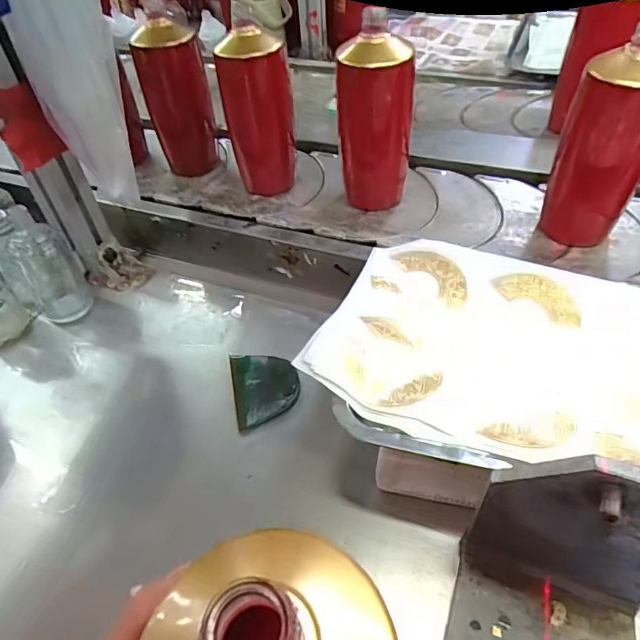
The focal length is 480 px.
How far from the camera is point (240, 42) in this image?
50.9cm

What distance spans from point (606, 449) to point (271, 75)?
0.484 metres

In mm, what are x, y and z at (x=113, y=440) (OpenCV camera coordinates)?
(-286, 167, 661)

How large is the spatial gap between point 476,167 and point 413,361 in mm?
362

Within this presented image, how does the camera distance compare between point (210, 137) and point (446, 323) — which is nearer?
point (446, 323)

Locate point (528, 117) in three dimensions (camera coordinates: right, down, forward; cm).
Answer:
(31.7, -30.8, 72.8)

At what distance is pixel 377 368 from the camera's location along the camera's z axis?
1.177ft

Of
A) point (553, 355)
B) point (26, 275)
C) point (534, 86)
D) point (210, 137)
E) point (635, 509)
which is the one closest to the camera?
point (635, 509)

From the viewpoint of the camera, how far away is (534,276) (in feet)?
1.401

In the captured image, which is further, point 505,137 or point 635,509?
point 505,137

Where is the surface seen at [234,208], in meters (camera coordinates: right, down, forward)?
(-0.105, -0.137, 0.586)

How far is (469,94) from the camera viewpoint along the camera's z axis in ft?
2.604

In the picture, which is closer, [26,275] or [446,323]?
[446,323]

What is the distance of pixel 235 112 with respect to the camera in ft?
1.830

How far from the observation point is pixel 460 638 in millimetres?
278

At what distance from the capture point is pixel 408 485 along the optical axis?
339mm

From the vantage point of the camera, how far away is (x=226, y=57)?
51.6 cm

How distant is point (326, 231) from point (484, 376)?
0.844ft

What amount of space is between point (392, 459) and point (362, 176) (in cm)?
35.3

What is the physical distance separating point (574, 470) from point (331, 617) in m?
0.146

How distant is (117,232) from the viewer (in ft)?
1.954

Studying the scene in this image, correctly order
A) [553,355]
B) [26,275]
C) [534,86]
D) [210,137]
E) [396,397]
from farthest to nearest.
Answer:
[534,86] → [210,137] → [26,275] → [553,355] → [396,397]

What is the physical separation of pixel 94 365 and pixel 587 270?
1.855 ft
